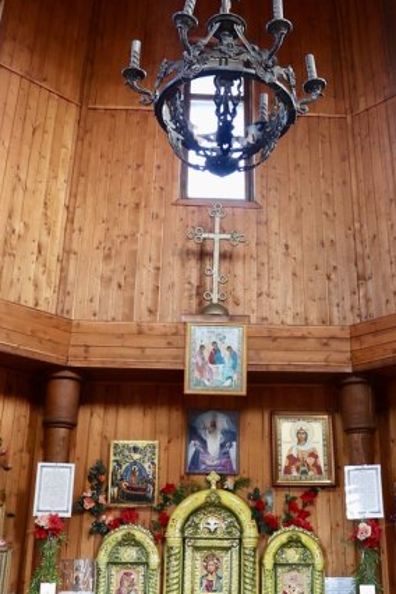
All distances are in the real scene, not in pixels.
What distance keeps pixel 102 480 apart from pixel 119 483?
148mm

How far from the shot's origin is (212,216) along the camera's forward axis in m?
7.15

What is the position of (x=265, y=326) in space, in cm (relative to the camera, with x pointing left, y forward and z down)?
(-60, 675, 25)

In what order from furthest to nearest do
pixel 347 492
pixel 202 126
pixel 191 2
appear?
pixel 202 126 → pixel 347 492 → pixel 191 2

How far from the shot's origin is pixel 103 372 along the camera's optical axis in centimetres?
682

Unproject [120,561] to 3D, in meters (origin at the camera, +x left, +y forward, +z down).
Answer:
(0.64, 6.62, 2.20)

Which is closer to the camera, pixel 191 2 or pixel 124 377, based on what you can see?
pixel 191 2

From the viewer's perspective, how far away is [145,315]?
22.6ft

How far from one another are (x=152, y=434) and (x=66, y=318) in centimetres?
129

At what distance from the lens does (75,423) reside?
6797 mm

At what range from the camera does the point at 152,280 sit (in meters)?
6.99

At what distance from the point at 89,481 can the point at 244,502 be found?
135 cm

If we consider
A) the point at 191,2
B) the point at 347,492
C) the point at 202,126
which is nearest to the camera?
the point at 191,2

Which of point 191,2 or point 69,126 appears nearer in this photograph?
point 191,2

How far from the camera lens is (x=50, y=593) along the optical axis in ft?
20.6

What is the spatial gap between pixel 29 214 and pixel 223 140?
345 cm

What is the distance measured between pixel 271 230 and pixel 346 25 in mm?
2515

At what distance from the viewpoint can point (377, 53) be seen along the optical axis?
752 centimetres

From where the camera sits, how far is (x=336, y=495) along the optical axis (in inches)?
267

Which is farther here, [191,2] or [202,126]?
[202,126]

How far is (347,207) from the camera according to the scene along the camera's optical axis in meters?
7.32

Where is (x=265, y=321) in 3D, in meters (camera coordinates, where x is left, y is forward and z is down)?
(-0.61, 6.89, 0.21)

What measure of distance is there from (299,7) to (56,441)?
16.8ft
